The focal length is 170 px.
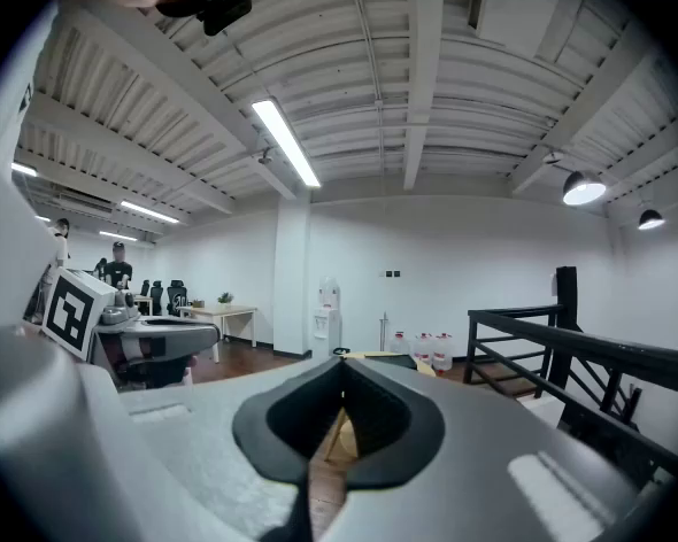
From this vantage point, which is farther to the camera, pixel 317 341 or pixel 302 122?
pixel 317 341

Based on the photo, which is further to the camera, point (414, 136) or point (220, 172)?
point (220, 172)

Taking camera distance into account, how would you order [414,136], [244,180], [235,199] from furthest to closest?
[235,199] → [244,180] → [414,136]

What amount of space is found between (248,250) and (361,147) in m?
2.431

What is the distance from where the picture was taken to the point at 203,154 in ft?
5.646

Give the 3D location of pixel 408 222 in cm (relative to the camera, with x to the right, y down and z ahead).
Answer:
(97.8, -69.7, 233.1)

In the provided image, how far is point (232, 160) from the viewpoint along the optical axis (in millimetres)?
1657

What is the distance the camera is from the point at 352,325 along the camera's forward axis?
2396mm

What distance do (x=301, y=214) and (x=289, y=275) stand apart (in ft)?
3.034

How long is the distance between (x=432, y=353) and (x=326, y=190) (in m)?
2.787

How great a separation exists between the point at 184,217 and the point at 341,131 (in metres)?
4.126

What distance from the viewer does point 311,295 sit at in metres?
2.556

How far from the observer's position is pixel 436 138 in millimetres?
1578

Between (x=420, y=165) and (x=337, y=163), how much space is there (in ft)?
3.726

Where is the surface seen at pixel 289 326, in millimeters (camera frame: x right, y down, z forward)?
(-727, 805, 2410)

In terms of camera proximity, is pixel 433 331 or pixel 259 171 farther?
pixel 433 331

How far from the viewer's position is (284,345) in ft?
7.889

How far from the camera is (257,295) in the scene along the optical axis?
2814 mm

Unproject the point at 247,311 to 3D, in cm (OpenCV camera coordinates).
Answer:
(-147.5, 64.8, 259.5)

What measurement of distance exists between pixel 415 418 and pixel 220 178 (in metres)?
3.348

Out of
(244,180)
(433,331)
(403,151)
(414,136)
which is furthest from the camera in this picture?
(244,180)

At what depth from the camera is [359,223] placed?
2495 millimetres

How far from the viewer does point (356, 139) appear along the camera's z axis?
5.688 ft
